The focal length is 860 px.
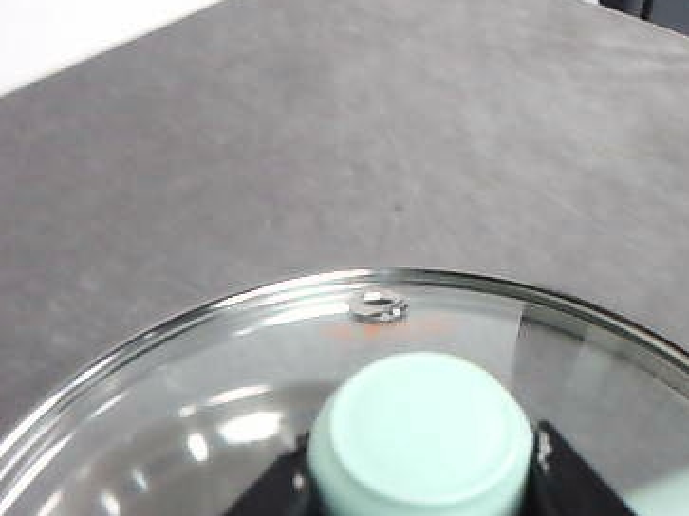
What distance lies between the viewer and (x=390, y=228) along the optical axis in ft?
1.77

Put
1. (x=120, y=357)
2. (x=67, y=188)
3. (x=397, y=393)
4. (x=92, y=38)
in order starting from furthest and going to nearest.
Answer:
(x=92, y=38), (x=67, y=188), (x=120, y=357), (x=397, y=393)

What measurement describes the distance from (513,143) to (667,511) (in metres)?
0.37

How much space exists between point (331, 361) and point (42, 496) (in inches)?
2.24

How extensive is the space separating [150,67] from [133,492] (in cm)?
55.0

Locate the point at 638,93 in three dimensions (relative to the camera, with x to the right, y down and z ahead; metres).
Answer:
(0.235, -0.132, 0.671)

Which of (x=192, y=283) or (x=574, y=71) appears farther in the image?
(x=574, y=71)

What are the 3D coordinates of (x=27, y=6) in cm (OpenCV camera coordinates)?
(-21.8, -17.4, 62.1)

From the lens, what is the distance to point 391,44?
71.0cm

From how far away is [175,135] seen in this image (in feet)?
1.98

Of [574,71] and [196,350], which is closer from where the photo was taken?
[196,350]

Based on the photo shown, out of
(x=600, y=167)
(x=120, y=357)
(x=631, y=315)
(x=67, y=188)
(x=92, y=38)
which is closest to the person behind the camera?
(x=120, y=357)

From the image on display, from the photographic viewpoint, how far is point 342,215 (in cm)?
54.8

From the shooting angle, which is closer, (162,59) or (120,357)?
(120,357)

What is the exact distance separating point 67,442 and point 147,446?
14 mm

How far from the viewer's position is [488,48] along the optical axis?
715 millimetres

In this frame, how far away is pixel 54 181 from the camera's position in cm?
56.2

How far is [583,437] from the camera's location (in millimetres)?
294

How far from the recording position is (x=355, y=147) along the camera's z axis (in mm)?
604

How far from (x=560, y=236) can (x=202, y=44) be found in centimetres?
33.4

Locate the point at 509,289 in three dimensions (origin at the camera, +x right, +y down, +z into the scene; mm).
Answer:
(35, 7, 181)

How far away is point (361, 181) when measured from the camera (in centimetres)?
57.6

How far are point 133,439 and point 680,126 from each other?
573 millimetres
